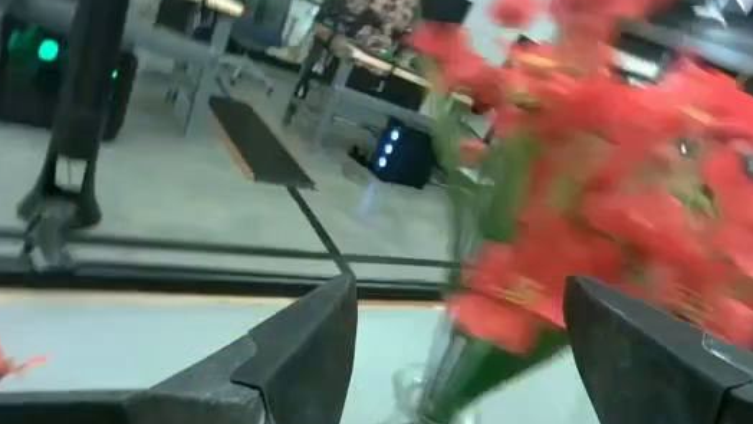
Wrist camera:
how about the red flower seen at 0,364, up or down from the gripper axis in the gripper cam?
Answer:
Down.
Horizontal alignment with the red flower seen at 0,364 requires moving which way, left or right?
Answer:
Left.
Say the depth of the red flower seen at 0,364. Report lengths in mm. Roughly is fine. Don't use digits.
Answer:
Three hundred five millimetres.
